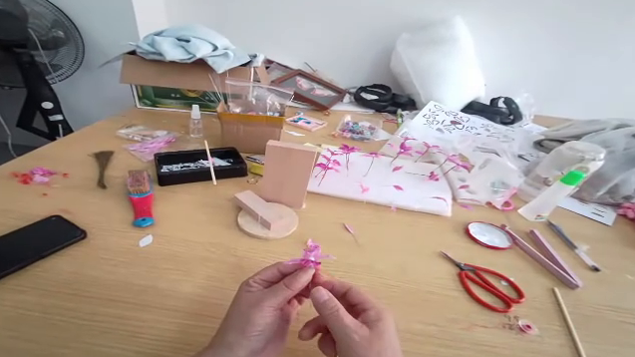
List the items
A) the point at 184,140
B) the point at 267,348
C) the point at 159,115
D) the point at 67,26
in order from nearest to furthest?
the point at 267,348 < the point at 184,140 < the point at 159,115 < the point at 67,26

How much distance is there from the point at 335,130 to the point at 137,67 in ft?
1.764

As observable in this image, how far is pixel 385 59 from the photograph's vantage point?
3.755 feet

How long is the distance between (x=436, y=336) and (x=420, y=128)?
2.353 feet

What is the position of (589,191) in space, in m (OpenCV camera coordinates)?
(0.589, 0.036, 0.720)

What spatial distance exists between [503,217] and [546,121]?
79.9cm

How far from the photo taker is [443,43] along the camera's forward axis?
105.4cm

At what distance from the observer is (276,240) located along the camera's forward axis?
1.540 feet

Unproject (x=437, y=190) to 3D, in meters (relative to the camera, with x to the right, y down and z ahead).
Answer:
(0.228, 0.029, 0.617)

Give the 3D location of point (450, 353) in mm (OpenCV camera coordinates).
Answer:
(144, 252, 358)

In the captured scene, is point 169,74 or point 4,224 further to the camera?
point 169,74

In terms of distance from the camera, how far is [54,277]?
358mm

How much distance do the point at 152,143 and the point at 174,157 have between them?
0.314 feet

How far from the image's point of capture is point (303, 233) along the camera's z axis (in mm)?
494

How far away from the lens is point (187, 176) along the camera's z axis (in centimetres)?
55.6

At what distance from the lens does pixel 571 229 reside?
0.609 meters

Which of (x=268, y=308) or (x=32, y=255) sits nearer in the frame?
(x=268, y=308)

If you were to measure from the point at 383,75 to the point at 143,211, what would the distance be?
1049 millimetres

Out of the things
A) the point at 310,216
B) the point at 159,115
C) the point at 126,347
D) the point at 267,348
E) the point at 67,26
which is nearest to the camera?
the point at 267,348

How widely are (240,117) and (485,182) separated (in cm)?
54.9

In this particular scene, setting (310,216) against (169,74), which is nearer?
(310,216)

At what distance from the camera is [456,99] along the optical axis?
1.077 meters

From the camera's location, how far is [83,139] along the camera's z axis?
0.639 metres
